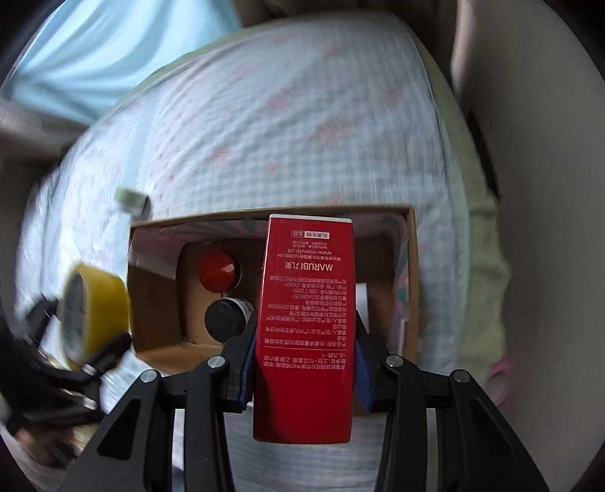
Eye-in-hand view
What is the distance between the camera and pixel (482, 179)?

~25.1 cm

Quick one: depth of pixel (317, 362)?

~8.6 cm

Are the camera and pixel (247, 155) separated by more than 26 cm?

Yes

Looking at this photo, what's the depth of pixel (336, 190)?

~28.9 cm

